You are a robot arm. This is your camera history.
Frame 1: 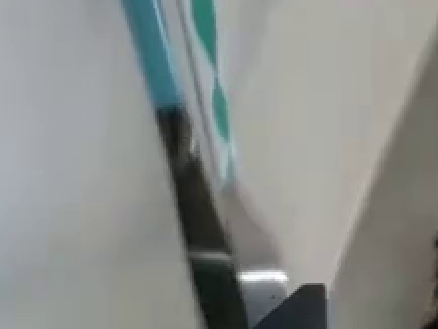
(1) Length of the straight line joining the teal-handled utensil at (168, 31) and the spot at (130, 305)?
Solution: 10.9 cm
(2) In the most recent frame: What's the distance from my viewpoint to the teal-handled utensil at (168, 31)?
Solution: 19.0 cm
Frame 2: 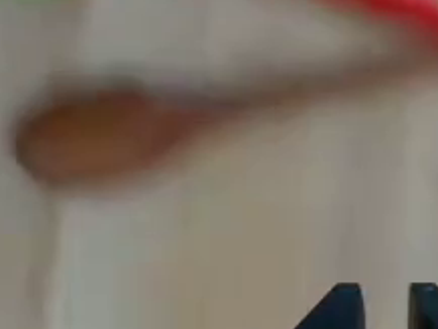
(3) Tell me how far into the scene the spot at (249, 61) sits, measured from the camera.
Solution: 26.5 cm
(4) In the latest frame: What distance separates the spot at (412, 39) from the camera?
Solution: 26.1 cm
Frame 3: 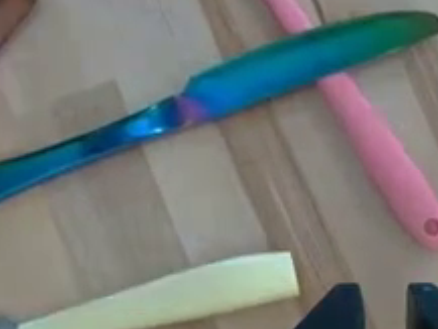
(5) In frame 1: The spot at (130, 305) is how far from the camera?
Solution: 25.0 cm
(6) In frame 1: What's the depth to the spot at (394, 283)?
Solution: 248.1 cm
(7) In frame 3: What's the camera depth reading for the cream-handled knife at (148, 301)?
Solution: 26.4 cm
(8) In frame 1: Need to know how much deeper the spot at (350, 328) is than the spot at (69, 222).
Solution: 217.7 cm
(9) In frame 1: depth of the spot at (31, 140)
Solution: 22.2 cm
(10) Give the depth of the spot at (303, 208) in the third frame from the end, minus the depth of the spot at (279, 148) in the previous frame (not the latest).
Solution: -3.8 cm
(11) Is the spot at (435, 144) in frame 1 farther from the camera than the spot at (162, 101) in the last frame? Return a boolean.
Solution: True
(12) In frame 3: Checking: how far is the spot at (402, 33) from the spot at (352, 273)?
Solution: 9.9 cm
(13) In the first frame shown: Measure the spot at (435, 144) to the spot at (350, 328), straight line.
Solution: 76.9 cm
